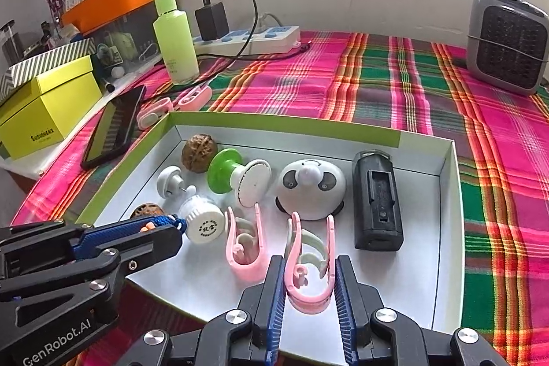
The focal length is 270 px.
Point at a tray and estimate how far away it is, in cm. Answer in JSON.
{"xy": [420, 279], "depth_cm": 13.8}
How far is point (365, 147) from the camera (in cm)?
18.5
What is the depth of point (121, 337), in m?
0.126
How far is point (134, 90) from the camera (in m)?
0.327
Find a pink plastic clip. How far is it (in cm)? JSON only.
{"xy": [295, 269], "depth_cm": 11.0}
